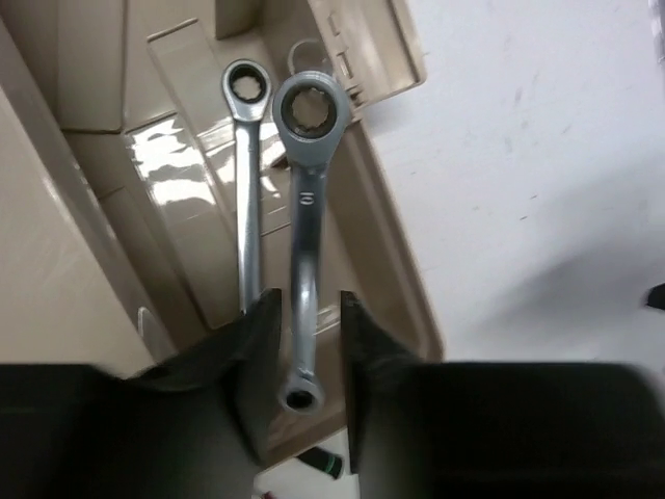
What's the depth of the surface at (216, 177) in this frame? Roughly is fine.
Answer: Maybe 12 inches.
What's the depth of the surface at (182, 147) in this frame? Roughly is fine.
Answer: Maybe 12 inches.
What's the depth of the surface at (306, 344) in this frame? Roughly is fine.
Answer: Maybe 6 inches.
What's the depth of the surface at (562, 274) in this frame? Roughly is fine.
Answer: Maybe 16 inches.
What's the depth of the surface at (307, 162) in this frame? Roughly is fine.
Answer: Maybe 5 inches.
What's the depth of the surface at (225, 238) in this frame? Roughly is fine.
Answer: Maybe 12 inches.
